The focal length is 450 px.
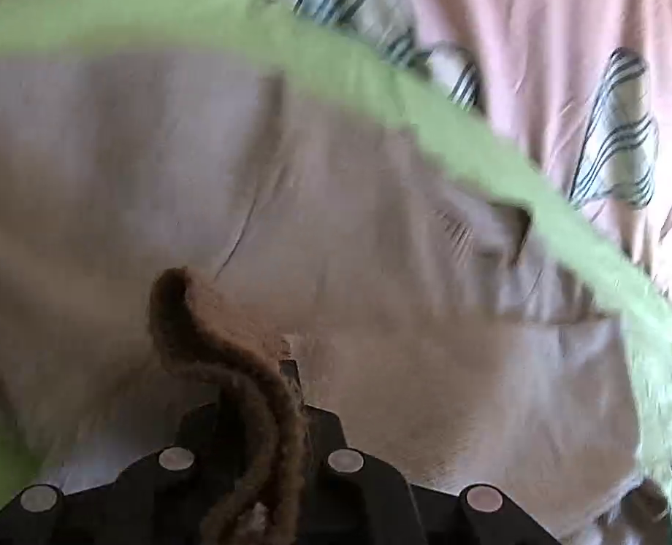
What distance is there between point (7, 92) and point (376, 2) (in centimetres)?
27.2

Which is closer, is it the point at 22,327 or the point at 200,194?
the point at 22,327

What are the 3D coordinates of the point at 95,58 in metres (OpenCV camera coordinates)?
(-0.098, -0.090, 0.154)

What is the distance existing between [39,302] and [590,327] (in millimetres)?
418

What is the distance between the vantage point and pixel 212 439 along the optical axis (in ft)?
0.298

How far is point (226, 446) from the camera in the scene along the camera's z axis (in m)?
0.090

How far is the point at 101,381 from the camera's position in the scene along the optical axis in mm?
104

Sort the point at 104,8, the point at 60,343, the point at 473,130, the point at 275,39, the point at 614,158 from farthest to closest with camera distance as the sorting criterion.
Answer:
the point at 614,158
the point at 473,130
the point at 275,39
the point at 104,8
the point at 60,343

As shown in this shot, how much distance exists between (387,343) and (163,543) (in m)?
0.142

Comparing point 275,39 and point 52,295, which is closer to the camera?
point 52,295

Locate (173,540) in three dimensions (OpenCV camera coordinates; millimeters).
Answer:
(-27, 49, 67)

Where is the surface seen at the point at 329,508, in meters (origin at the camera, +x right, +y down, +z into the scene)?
(0.000, 0.043, 0.076)

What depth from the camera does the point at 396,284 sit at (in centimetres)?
21.6

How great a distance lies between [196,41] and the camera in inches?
8.17

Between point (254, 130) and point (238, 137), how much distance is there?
1.1cm

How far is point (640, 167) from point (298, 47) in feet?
1.366

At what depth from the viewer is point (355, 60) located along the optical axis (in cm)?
30.8

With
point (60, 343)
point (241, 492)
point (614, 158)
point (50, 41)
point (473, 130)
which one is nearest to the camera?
point (241, 492)

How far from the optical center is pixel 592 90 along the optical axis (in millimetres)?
363

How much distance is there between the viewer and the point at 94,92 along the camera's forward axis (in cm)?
14.5

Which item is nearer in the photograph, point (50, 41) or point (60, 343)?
point (60, 343)

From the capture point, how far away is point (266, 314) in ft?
0.518

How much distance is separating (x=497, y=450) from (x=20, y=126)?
9.96 inches
